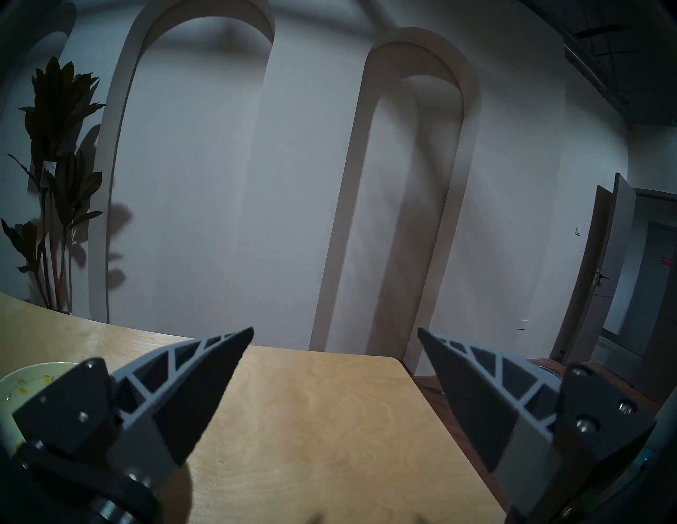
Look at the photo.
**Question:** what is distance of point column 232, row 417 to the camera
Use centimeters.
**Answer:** The camera is separated from point column 232, row 417 by 28.5 centimeters.

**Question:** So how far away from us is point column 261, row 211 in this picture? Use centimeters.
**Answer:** Point column 261, row 211 sits 132.0 centimeters from the camera.

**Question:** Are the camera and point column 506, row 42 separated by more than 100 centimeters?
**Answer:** yep

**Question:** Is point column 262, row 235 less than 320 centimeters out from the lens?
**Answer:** yep

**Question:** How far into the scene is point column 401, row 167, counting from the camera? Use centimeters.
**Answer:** The camera is separated from point column 401, row 167 by 162.2 centimeters.

